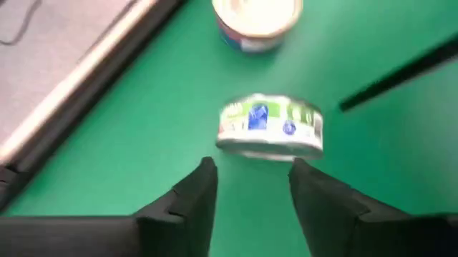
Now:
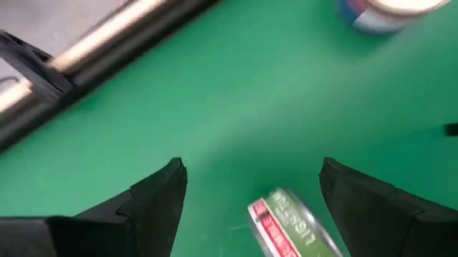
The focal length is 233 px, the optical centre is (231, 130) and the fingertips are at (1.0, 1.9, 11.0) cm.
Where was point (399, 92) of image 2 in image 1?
[297, 91]
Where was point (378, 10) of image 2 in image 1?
[253, 38]
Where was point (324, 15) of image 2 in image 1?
[219, 49]
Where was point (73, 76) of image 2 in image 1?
[14, 166]
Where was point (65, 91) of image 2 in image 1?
[9, 180]
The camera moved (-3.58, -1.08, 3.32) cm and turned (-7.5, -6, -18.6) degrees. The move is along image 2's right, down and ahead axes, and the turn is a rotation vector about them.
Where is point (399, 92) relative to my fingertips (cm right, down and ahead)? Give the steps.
Match in image 1: (297, 91)
Lens distortion: small
With the camera's turn undone = (297, 91) rotated by (7.5, 6, 18.6) degrees = (341, 86)
Shift in x = 341 - 399 = -58 px
Pixels from centre = 341 - 231 = 110 px
Depth = (focal length × move right - pixels from centre × move ahead) / shift = (233 × (-3.58) - 110 × 3.32) / (-58) = (-834.14 - 365.2) / (-58) = -1199.34 / (-58) = 20.7 cm
Right of the camera ≈ 15.2 cm
Down from the camera ≈ -3.5 cm
From the fingertips = (right, down, depth) - fingertips = (15.2, -3.5, 20.7) - (1.0, 1.9, 11.0) = (14.2, -5.4, 9.7) cm
Between the fingers? no
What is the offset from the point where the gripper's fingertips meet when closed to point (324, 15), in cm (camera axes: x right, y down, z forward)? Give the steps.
Match in image 1: (219, 49)
Lens distortion: small
With the camera's turn undone = (219, 49) rotated by (7.5, 6, 18.6) degrees = (276, 17)
Shift in x = 276 - 324 = -48 px
Pixels from centre = 276 - 231 = 45 px
Depth = (focal length × move right - pixels from centre × move ahead) / shift = (233 × (-3.58) - 45 × 3.32) / (-48) = (-834.14 - 149.4) / (-48) = -983.54 / (-48) = 20.5 cm
Right of the camera ≈ 8.3 cm
Down from the camera ≈ -10.3 cm
From the fingertips = (right, down, depth) - fingertips = (8.3, -10.3, 20.5) - (1.0, 1.9, 11.0) = (7.3, -12.2, 9.5) cm
Between the fingers? no
